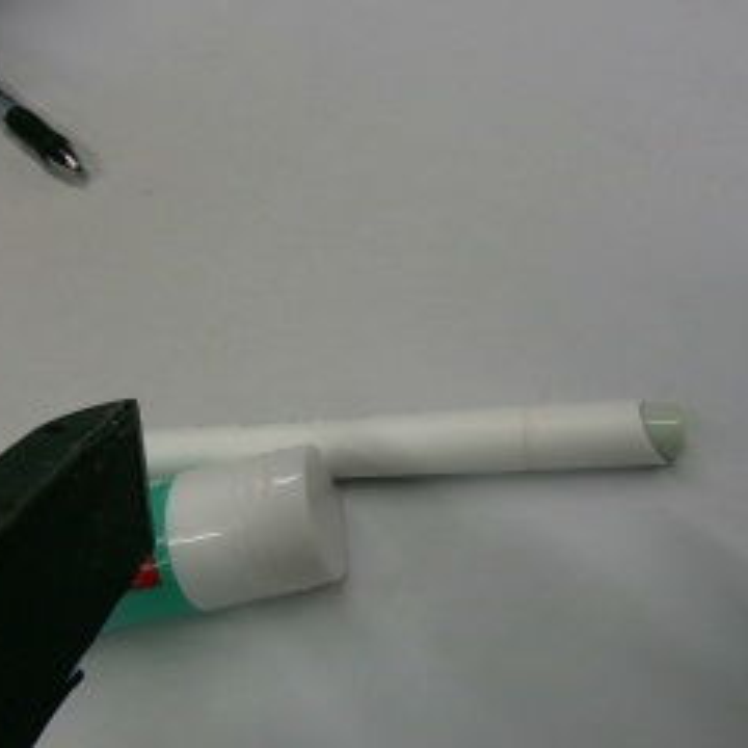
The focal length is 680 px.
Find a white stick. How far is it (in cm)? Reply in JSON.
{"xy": [596, 434], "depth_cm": 13.2}
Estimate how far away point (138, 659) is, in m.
0.129
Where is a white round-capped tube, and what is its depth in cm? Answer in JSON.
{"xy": [257, 522], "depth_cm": 11.5}
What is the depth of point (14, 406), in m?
0.177
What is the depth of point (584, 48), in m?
0.226
